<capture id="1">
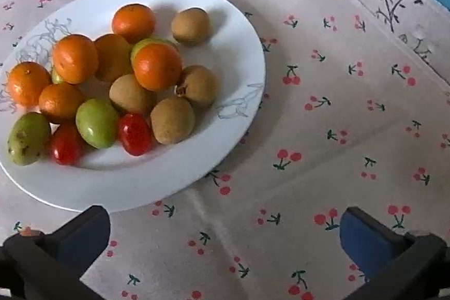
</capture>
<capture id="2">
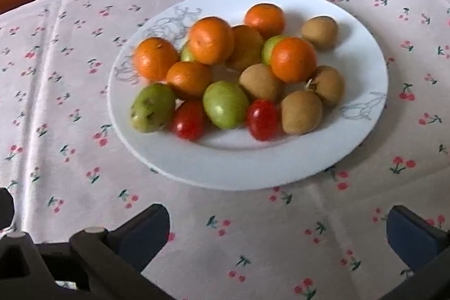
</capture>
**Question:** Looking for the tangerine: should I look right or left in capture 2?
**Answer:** right

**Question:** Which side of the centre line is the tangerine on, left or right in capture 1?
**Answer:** left

